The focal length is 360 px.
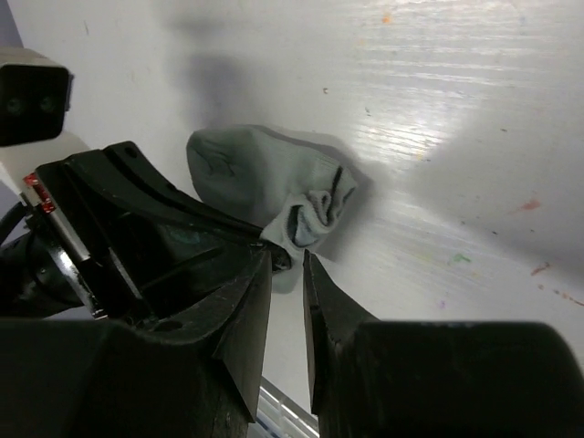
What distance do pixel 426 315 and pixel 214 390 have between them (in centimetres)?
14.8

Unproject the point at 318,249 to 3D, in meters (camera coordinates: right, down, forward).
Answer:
(0.012, 0.021, 0.227)

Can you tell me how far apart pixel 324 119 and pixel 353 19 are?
0.048m

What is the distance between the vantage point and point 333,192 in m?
0.189

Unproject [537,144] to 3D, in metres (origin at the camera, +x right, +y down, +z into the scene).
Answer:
(0.085, -0.026, 0.126)

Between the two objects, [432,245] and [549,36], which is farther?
[432,245]

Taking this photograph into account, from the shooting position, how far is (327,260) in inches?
8.89

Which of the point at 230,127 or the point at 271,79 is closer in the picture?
the point at 271,79

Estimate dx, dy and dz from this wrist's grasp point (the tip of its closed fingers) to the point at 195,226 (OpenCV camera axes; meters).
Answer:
(-0.049, -0.013, 0.040)

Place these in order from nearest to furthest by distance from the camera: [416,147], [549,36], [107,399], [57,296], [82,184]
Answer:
[107,399] < [549,36] < [416,147] < [82,184] < [57,296]

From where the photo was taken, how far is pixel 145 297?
18.6cm

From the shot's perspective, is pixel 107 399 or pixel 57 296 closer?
pixel 107 399

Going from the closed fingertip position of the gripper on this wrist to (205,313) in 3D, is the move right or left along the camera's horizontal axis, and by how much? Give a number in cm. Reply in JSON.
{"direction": "left", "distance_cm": 1.7}

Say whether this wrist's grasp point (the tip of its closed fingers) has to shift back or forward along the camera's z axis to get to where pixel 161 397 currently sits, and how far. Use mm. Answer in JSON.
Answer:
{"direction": "back", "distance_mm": 98}

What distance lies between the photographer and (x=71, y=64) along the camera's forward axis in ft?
1.262

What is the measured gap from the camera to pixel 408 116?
0.506 feet

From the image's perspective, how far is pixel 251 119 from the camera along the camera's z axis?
0.732 ft

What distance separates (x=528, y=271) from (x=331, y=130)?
0.110 m

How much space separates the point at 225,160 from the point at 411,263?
13.3 centimetres

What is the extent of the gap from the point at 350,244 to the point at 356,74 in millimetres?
92

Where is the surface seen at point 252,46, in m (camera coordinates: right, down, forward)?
(-0.026, -0.095, 0.199)

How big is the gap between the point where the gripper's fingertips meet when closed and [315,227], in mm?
39

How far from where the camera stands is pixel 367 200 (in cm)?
18.7

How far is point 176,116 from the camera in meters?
0.281

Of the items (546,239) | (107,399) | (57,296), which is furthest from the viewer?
(57,296)

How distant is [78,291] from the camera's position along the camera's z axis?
0.603ft

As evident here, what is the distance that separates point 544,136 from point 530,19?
3.8cm
